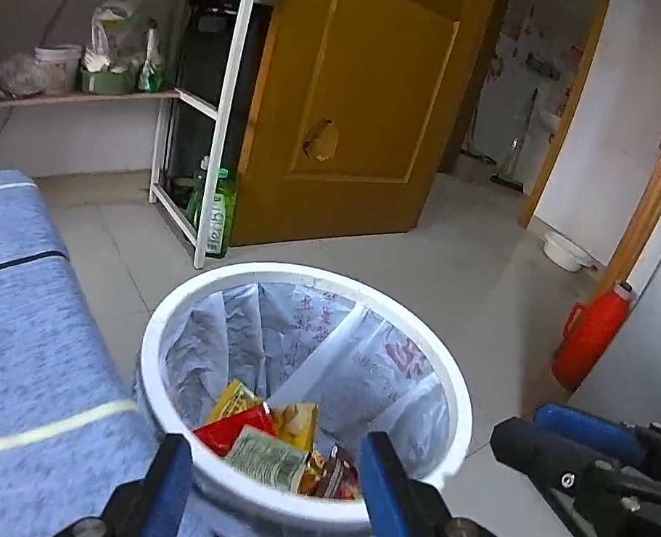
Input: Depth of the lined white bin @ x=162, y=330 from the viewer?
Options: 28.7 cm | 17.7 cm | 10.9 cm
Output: 28.7 cm
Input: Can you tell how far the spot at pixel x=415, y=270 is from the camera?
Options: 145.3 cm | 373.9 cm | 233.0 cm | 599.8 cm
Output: 145.3 cm
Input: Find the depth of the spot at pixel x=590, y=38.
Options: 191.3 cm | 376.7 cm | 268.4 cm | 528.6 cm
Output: 191.3 cm
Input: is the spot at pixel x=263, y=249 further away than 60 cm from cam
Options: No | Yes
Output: Yes
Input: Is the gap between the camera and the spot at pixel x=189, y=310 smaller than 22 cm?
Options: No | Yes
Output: No
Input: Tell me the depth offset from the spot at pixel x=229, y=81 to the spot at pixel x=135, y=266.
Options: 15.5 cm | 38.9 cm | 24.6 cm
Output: 15.5 cm
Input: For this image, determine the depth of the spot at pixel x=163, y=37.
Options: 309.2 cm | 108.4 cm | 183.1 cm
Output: 108.4 cm
